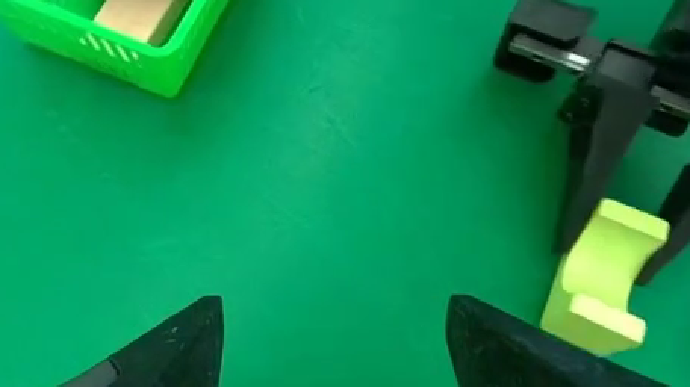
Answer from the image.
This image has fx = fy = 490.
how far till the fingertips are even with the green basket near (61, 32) 140mm
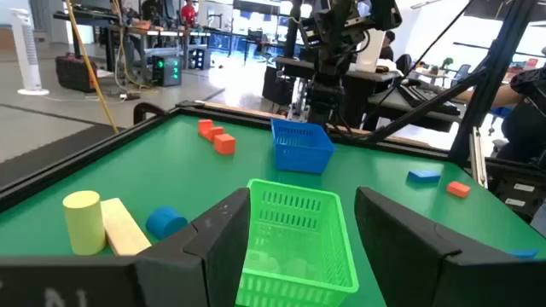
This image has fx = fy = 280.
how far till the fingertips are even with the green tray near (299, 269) 149mm
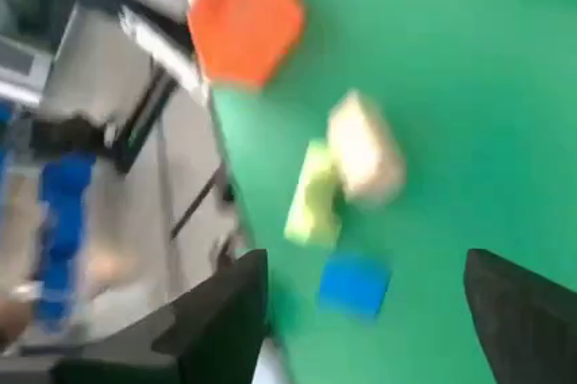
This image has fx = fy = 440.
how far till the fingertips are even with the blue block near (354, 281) 143mm
